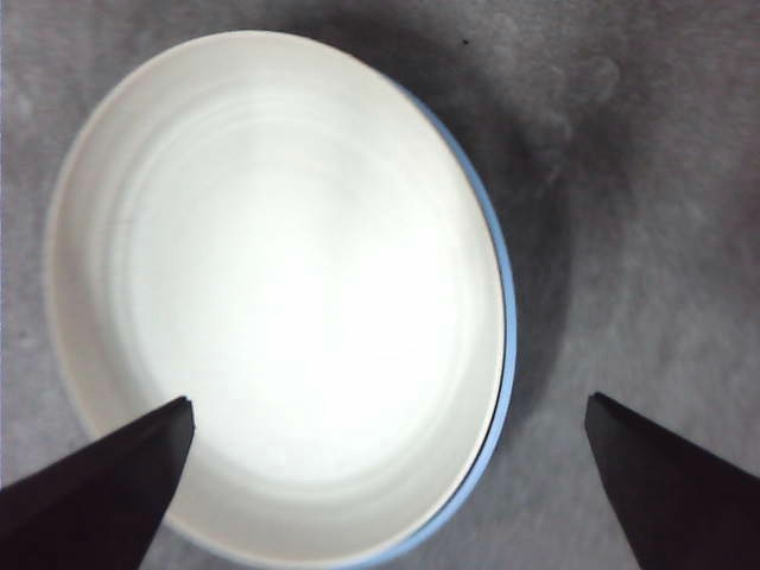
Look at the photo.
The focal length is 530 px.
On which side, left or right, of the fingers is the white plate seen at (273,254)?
I'm going with left.
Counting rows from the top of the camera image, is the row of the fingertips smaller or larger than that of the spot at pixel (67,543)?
The row number is smaller for the fingertips.
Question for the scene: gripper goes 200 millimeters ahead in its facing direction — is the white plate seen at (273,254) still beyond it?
No
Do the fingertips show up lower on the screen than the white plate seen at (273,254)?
Yes.
